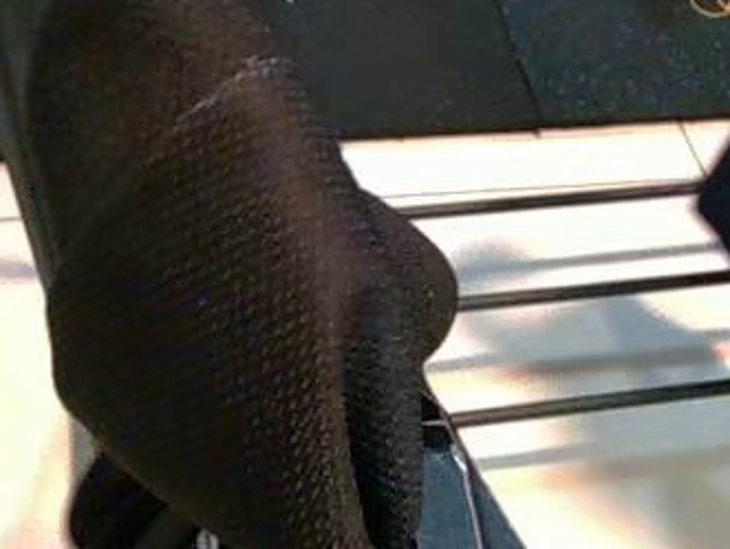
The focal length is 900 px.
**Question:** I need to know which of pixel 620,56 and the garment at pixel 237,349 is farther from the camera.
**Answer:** pixel 620,56

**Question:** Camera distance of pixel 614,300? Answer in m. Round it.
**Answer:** approximately 0.93 m

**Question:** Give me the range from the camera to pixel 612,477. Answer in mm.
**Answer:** approximately 823 mm

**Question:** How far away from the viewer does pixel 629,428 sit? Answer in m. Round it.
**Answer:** approximately 0.85 m

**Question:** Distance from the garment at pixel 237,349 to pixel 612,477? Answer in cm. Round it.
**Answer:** approximately 81 cm

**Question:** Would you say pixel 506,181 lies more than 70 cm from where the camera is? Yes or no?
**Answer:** yes

